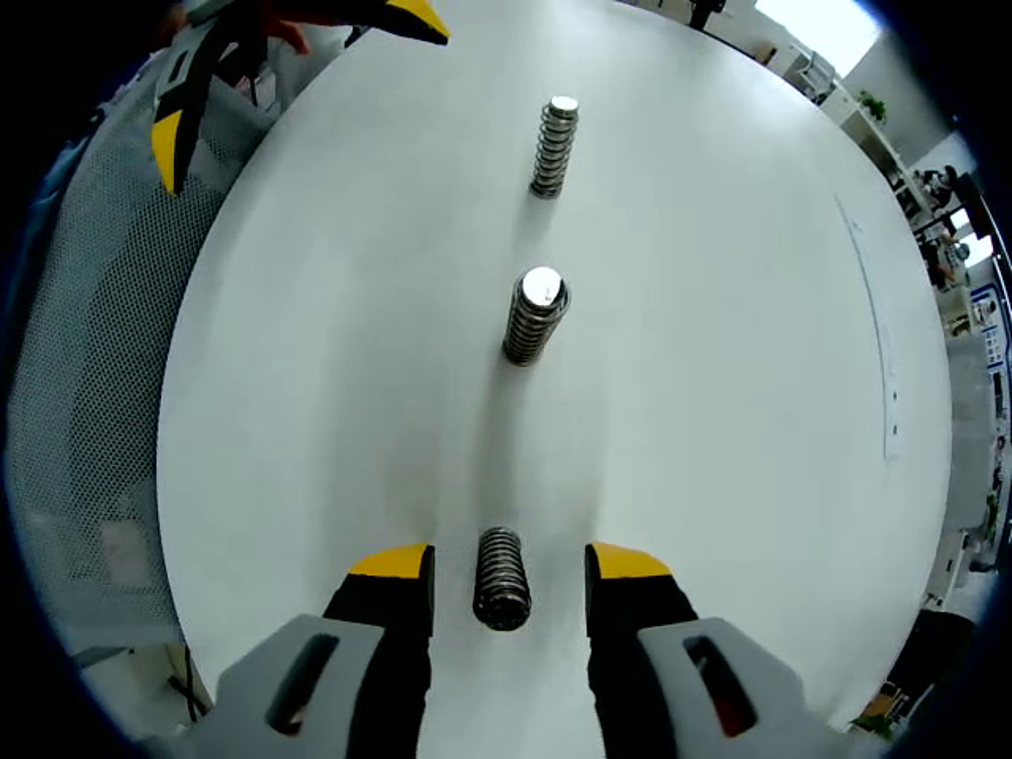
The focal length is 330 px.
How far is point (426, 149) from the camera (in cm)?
15.1
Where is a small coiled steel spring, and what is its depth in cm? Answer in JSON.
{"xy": [539, 304], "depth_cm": 8.2}
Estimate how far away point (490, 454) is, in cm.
13.2
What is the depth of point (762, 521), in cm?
13.5
